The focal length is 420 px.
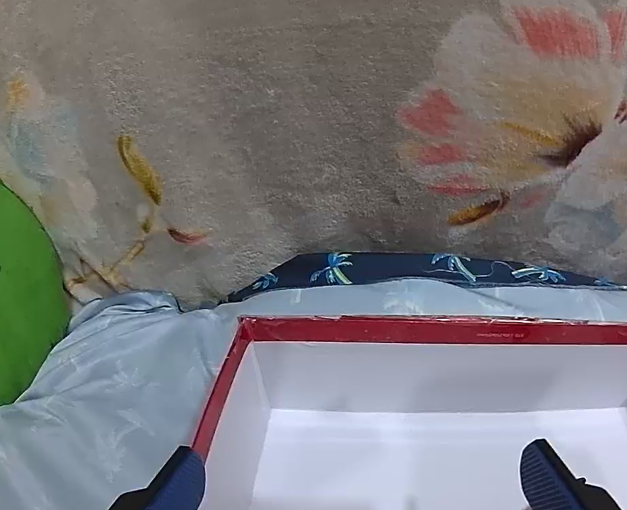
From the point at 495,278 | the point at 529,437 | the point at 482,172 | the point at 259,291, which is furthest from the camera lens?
the point at 259,291

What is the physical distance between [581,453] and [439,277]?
184mm

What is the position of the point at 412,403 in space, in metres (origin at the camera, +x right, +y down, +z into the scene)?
(0.069, 0.104, 0.275)

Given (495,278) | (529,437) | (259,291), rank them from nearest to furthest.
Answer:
(529,437)
(495,278)
(259,291)

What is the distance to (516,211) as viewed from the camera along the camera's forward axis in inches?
13.08

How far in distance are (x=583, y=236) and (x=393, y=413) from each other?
246 mm

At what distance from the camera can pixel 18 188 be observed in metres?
0.38

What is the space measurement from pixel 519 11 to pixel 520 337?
0.22 m

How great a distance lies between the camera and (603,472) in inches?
8.34

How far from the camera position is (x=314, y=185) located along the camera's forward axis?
1.123 ft

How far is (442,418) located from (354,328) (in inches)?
4.00

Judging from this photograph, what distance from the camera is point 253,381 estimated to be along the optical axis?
264 millimetres

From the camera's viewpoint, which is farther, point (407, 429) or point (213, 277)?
point (213, 277)

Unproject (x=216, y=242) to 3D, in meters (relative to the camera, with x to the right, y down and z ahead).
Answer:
(-0.091, -0.013, 0.385)

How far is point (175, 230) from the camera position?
38.0cm

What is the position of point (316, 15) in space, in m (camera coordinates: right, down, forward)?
(-0.002, -0.162, 0.248)

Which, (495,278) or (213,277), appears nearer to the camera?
(495,278)

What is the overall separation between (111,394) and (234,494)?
0.17m

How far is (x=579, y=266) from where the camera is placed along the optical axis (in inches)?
14.05

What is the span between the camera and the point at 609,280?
1.162 ft

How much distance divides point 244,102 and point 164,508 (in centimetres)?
27.8

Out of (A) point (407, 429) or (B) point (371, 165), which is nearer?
(A) point (407, 429)

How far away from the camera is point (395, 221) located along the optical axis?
0.36m
